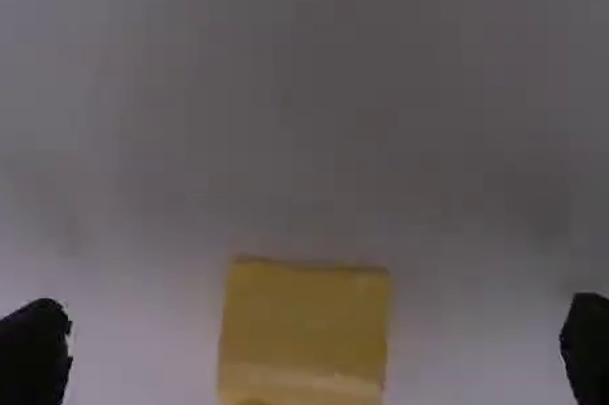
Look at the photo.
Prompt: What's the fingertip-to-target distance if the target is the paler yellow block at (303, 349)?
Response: about 0.3 inches

